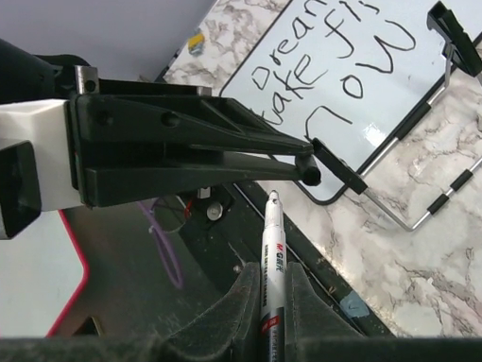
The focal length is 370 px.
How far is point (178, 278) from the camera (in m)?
0.596
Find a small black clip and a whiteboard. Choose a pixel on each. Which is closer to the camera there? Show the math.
Small black clip: pixel (442, 21), depth ≈ 30.2 cm
Whiteboard: pixel (348, 60), depth ≈ 51.9 cm
Compare the depths: 30.2 < 51.9
Closer to the camera: small black clip
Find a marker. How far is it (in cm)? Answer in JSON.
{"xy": [274, 235], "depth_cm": 15.5}
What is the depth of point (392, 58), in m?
0.486
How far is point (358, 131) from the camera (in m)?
0.490
